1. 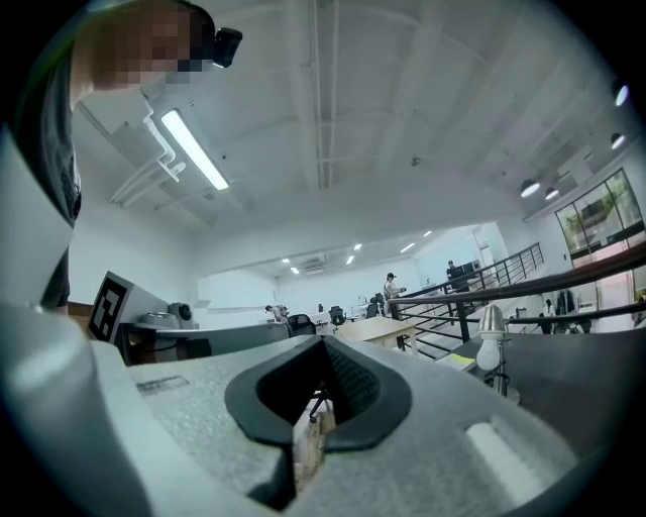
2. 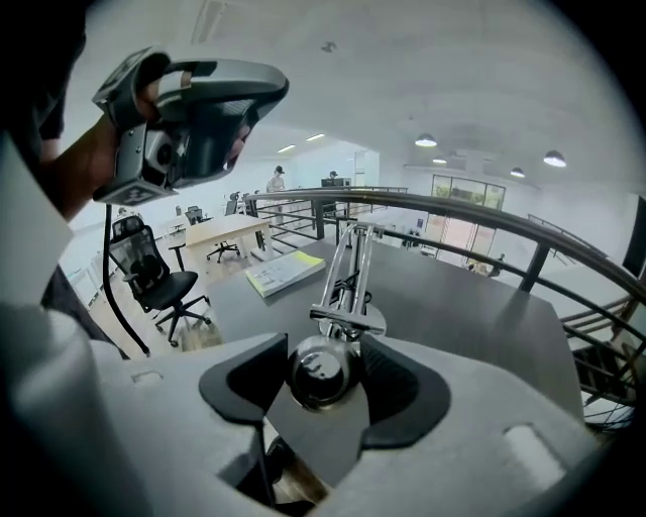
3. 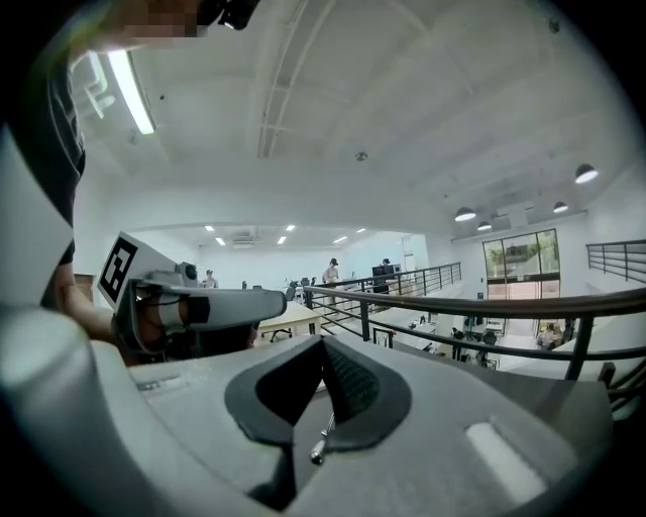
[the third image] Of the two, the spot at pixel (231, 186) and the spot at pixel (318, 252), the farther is the spot at pixel (318, 252).
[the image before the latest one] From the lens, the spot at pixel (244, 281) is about 0.53 m away.
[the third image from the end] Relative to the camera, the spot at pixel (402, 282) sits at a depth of 4.93 m.
